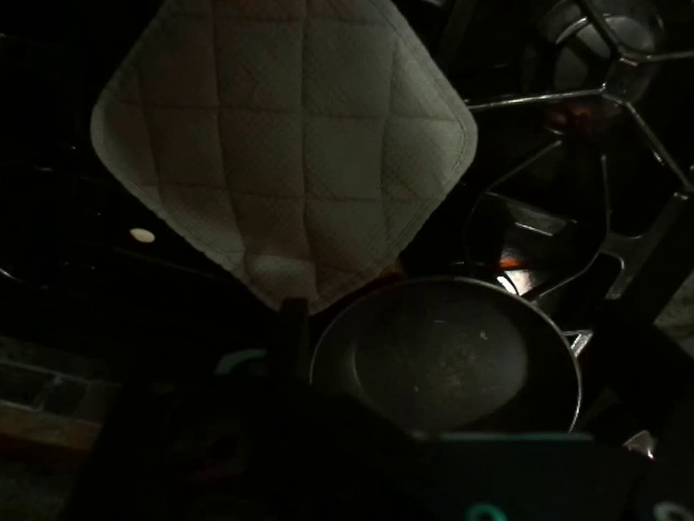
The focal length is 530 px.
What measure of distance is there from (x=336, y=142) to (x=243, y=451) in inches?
8.75

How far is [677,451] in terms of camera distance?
83mm

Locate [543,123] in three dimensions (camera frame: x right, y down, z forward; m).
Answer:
(0.130, -0.090, 0.350)

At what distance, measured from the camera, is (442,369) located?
42.8 cm

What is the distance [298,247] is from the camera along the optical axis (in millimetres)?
342

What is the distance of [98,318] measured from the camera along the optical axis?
0.484 meters

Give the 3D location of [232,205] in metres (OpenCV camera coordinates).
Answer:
(-0.071, -0.034, 0.330)

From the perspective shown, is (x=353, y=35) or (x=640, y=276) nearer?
(x=353, y=35)

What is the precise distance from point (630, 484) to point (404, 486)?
0.120ft

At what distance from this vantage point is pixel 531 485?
85 millimetres

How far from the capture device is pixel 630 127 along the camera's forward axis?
1.152ft

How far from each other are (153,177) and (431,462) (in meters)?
0.286

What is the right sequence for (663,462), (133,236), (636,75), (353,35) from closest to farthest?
(663,462) < (353,35) < (636,75) < (133,236)

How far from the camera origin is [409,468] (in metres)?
0.079

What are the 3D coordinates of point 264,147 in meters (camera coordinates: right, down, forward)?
(-0.048, -0.066, 0.307)

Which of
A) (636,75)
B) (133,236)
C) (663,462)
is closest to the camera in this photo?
(663,462)

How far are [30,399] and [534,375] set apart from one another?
457mm

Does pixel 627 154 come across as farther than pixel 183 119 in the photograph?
Yes

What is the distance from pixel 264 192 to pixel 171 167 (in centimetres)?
5.7

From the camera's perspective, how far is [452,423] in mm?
441

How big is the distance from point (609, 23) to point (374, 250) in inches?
8.31

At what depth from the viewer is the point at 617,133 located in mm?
358

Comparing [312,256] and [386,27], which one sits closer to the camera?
[386,27]
